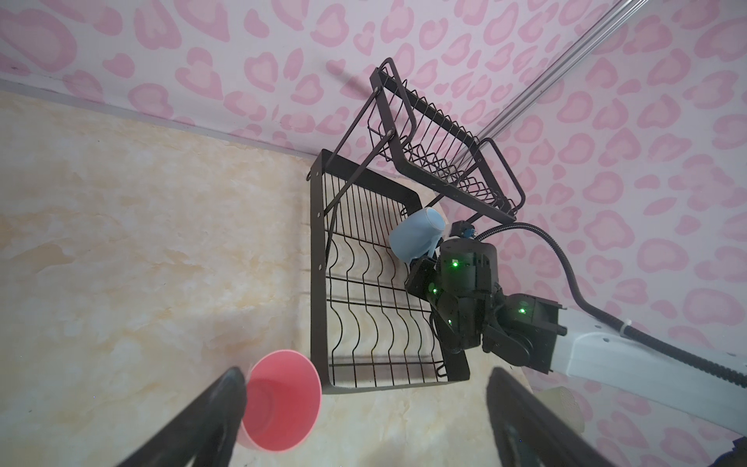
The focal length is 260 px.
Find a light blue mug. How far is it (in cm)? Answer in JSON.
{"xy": [416, 234], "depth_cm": 53.0}
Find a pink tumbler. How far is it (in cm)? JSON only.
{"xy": [280, 401], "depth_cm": 31.1}
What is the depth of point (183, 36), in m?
0.375
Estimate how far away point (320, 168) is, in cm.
50.5
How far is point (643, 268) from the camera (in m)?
0.567
